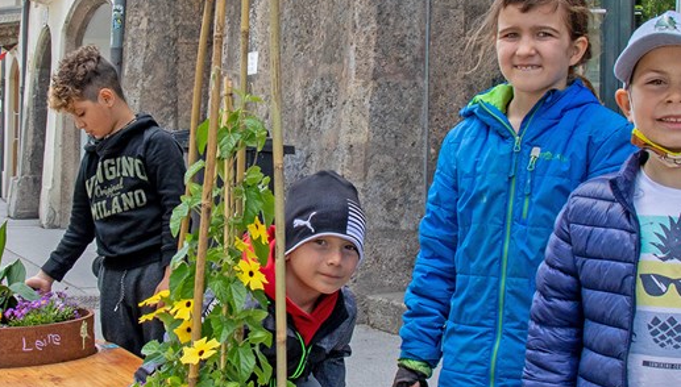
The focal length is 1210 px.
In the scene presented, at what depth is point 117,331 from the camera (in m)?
4.87

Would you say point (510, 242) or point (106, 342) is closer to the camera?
point (510, 242)

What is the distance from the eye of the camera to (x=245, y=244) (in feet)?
8.63

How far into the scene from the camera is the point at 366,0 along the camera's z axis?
8995mm

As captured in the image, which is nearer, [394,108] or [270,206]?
[270,206]

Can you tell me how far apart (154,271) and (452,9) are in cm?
504

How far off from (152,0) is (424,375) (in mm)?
12746

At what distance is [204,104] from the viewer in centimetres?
1260

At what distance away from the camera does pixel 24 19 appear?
2296 centimetres

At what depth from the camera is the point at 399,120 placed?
9110 mm

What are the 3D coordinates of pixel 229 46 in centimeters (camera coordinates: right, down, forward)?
(-102, -135, 1124)

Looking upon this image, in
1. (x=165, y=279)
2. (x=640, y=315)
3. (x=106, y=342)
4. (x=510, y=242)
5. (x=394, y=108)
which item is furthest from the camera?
(x=394, y=108)

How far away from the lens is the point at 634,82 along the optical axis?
101 inches

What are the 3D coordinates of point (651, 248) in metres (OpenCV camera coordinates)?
(0.63, 0.11, 2.47)

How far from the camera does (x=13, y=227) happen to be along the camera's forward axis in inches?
758

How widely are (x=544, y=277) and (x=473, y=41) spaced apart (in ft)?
2.99

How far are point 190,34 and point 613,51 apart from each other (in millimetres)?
8961

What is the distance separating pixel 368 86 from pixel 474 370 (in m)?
6.21

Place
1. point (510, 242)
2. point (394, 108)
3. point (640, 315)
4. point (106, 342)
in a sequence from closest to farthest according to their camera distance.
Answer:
point (640, 315) < point (510, 242) < point (106, 342) < point (394, 108)

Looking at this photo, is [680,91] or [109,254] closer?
[680,91]

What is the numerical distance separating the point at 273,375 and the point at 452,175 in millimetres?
719

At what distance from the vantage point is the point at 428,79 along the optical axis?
360 inches

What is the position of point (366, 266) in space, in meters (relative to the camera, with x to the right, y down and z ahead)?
(0.20, 0.55, 9.07)
